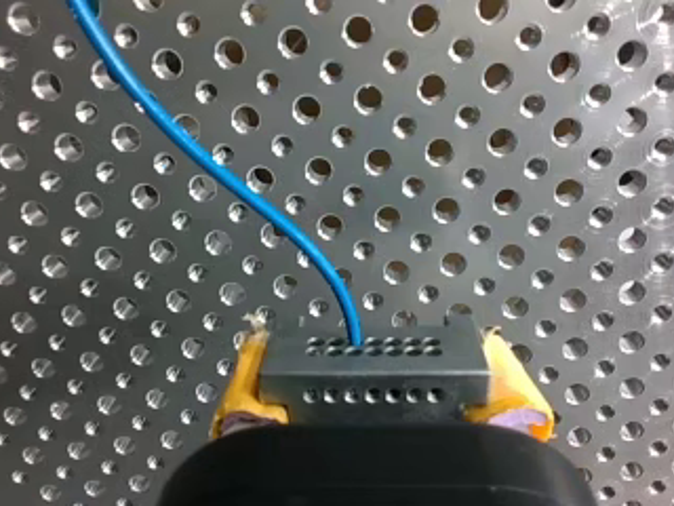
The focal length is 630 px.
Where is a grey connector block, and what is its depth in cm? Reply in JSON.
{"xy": [407, 378], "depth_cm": 10.9}
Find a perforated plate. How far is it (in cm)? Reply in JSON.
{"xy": [529, 154], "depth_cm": 20.5}
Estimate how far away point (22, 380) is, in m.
0.249
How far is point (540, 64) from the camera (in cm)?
19.4
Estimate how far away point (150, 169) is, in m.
0.212
